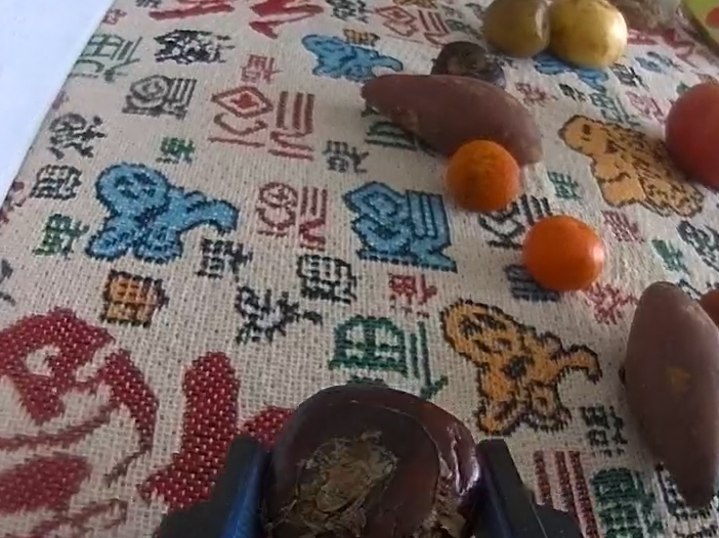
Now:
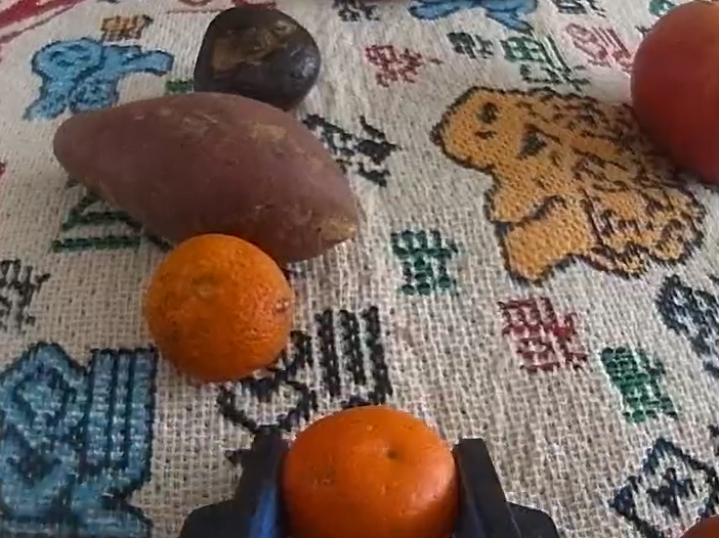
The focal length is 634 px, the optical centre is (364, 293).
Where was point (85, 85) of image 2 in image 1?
[349, 65]
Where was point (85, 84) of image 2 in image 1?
[349, 64]
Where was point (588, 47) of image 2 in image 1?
[638, 106]
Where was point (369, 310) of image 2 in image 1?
[543, 198]
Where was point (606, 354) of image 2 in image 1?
[654, 241]
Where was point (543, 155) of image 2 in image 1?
[617, 154]
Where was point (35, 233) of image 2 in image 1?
[351, 133]
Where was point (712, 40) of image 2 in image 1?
[713, 103]
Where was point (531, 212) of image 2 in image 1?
[613, 177]
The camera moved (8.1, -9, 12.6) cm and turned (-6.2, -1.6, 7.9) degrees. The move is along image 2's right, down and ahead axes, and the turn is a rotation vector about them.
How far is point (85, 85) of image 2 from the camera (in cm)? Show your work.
Match in image 1: (349, 65)
Lens distortion: too large to triangulate
Depth by eye ≈ 20.4 cm
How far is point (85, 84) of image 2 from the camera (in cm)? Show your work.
Match in image 1: (349, 64)
Lens distortion: too large to triangulate
Depth by eye ≈ 20.4 cm
